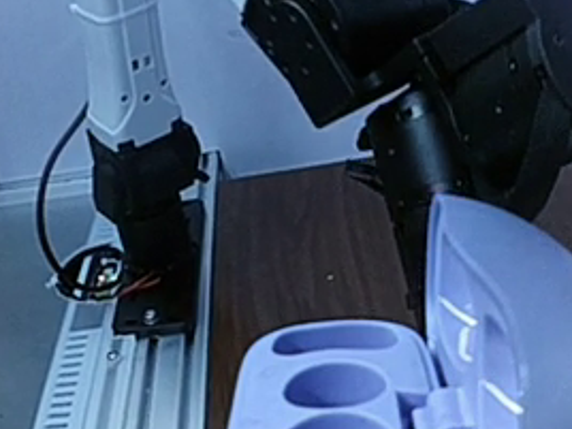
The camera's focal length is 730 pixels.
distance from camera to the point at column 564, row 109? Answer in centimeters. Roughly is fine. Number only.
22
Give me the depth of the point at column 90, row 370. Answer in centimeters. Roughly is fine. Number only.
55
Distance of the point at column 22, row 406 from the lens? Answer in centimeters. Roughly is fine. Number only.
52
